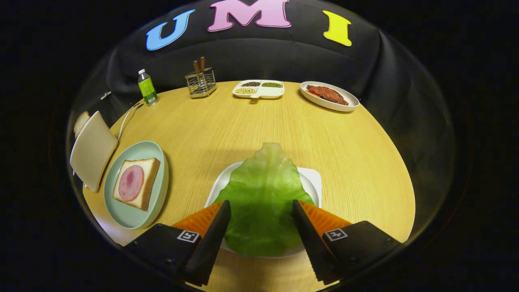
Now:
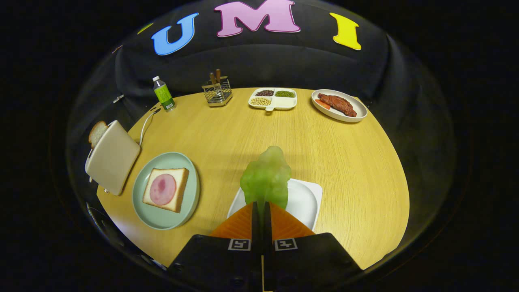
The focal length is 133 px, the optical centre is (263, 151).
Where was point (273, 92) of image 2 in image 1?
[259, 83]
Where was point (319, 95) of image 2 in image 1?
[308, 86]
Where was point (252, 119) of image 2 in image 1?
[235, 108]
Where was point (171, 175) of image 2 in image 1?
[140, 166]
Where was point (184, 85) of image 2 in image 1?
[170, 80]
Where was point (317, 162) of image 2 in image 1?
[311, 150]
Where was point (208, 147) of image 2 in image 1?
[185, 136]
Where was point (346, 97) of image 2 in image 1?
[336, 89]
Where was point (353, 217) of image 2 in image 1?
[360, 213]
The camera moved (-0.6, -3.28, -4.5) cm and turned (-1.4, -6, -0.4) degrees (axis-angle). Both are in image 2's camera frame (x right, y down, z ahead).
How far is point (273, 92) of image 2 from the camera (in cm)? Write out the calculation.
In image 1: (259, 83)
Lens distortion: too large to triangulate
Estimated depth ≈ 45.0 cm
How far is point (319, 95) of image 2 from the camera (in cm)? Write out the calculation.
In image 1: (308, 86)
Lens distortion: too large to triangulate
Estimated depth ≈ 40.8 cm
